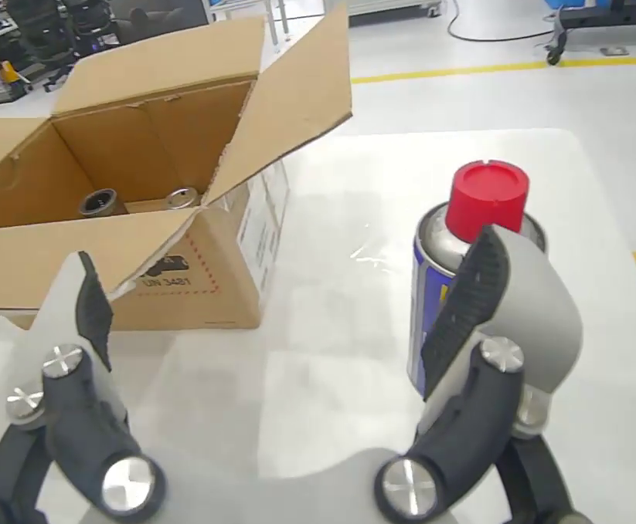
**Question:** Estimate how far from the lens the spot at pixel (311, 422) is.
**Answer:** 30.8 cm.

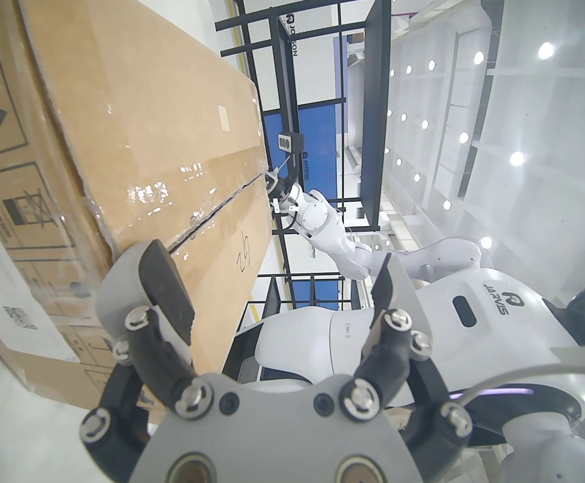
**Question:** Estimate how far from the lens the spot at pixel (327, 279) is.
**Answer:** 310.1 cm.

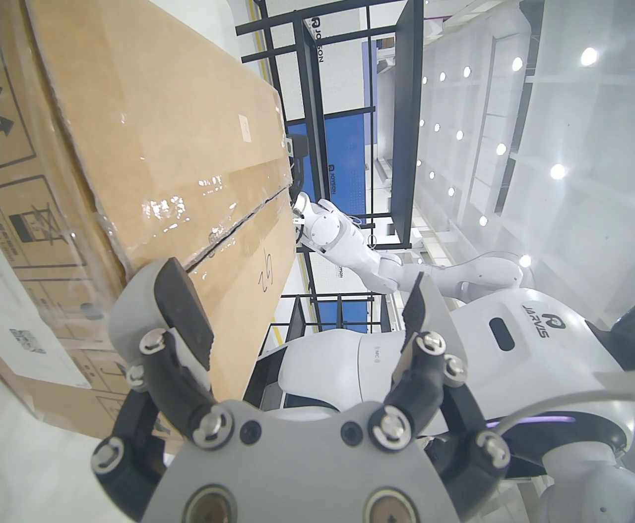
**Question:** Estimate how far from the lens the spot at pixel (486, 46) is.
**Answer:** 353.4 cm.

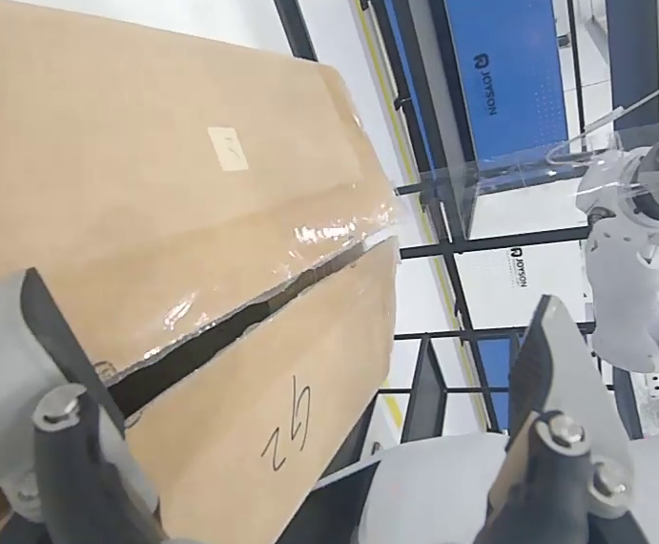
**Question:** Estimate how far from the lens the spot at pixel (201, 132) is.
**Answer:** 18.5 cm.

